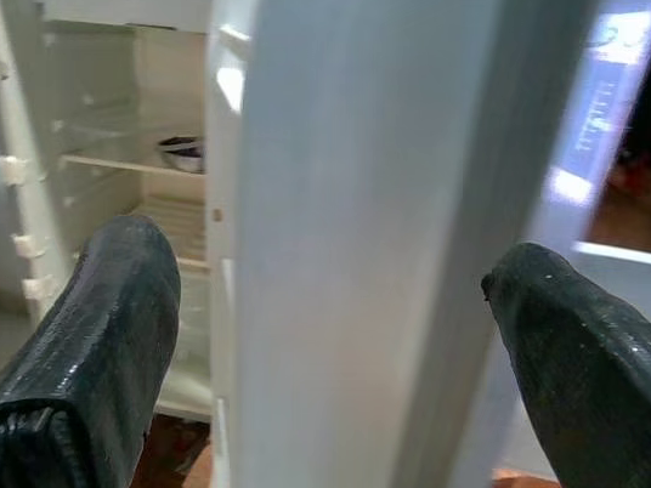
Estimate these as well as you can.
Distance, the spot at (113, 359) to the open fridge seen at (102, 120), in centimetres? They're about 91.6 cm apart.
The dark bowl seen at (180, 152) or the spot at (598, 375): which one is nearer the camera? The closer one is the spot at (598, 375).
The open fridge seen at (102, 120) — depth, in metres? The depth is 0.867 m.
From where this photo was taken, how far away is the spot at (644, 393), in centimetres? It's 6.3 cm away.
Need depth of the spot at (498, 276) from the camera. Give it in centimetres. That's 10.6 cm.
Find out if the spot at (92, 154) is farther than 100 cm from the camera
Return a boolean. false
